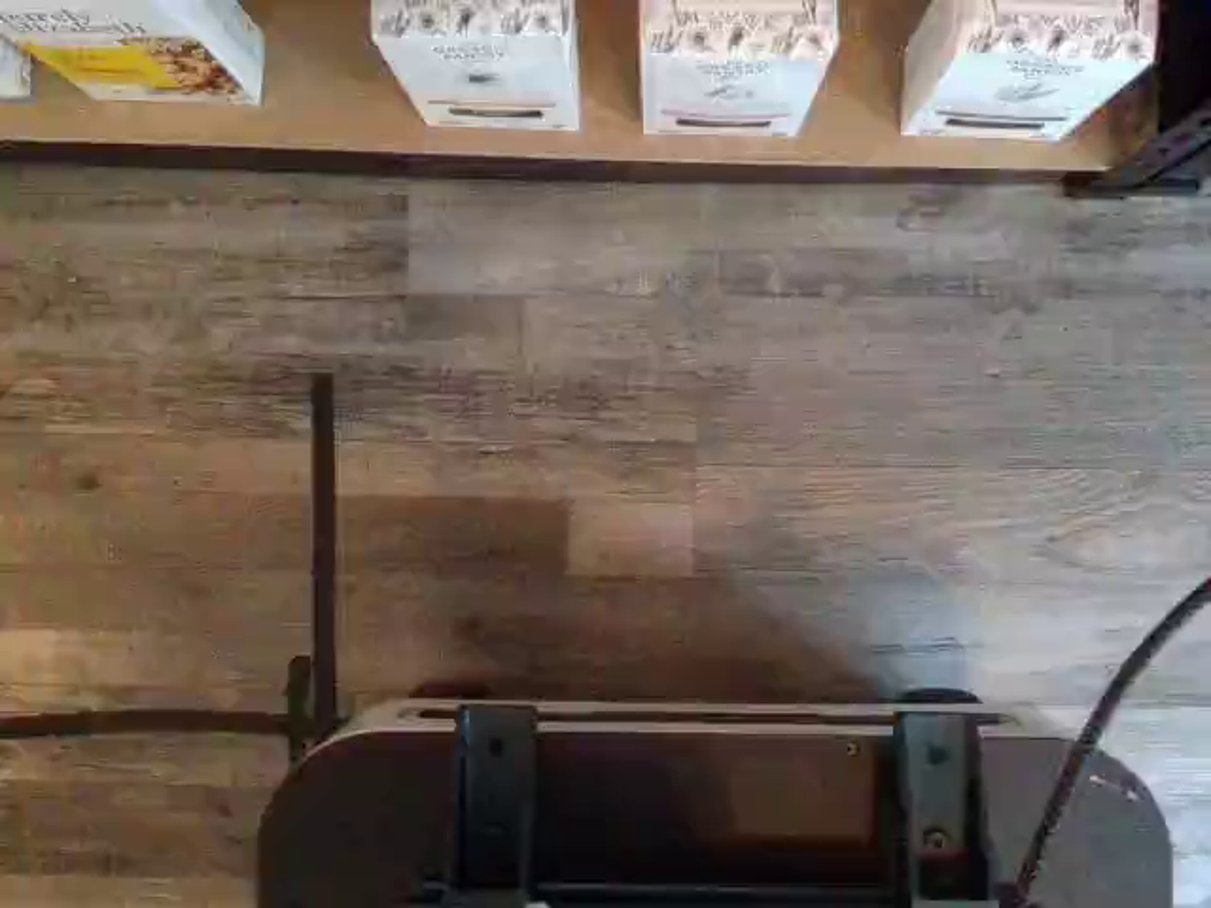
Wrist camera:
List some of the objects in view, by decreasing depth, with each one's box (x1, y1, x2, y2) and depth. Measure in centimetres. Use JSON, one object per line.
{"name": "white cardboard box", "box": [0, 0, 263, 104], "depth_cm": 79.2}
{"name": "white cardboard box", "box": [371, 0, 581, 131], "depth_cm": 76.0}
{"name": "white cardboard box", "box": [901, 0, 1158, 140], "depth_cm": 73.4}
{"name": "white cardboard box", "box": [640, 0, 838, 136], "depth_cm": 72.7}

